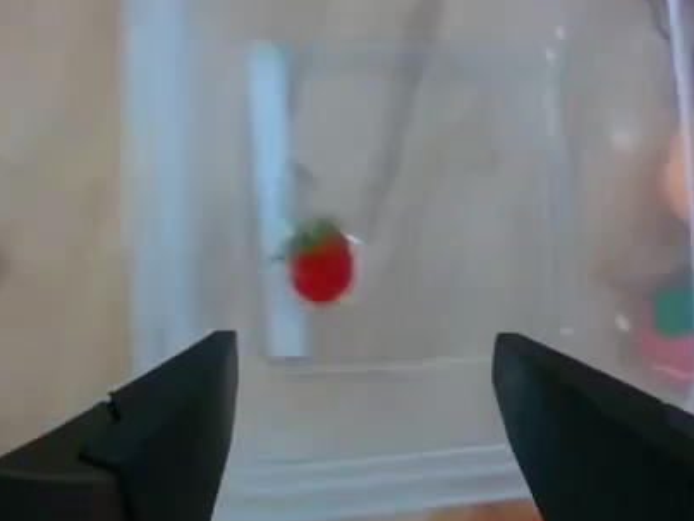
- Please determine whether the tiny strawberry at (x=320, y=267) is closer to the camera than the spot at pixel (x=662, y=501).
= No.
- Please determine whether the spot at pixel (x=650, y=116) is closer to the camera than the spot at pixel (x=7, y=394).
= No.
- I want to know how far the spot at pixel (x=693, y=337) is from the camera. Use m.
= 0.195
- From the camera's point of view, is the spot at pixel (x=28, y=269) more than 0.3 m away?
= No.
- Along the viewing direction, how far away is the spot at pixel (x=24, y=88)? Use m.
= 0.188
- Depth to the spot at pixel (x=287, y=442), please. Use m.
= 0.197
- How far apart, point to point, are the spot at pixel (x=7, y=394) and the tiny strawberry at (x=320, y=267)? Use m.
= 0.114
